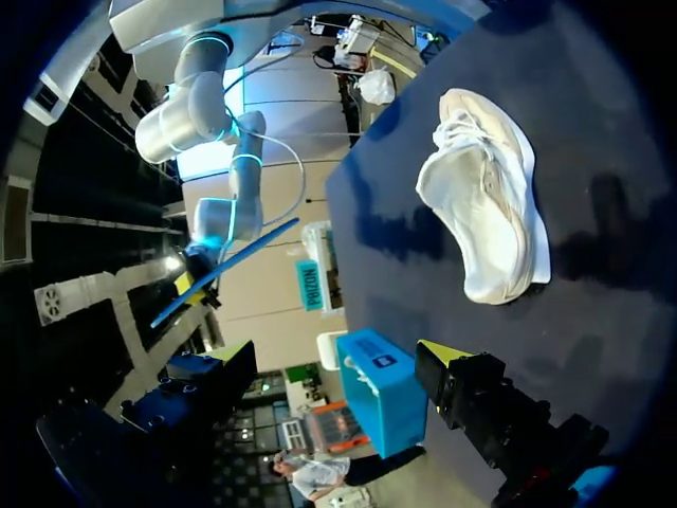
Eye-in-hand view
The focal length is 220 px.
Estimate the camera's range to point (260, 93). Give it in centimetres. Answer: About 183.4 centimetres from the camera.
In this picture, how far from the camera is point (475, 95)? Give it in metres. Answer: The camera is 0.183 metres from point (475, 95).
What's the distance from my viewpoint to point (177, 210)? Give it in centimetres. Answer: I'd estimate 444.2 centimetres.
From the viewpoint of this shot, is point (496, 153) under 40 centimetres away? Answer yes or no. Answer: Yes.
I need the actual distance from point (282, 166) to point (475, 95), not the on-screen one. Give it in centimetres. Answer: The distance is about 210.8 centimetres.
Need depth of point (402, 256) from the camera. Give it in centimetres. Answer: Approximately 52.8 centimetres.
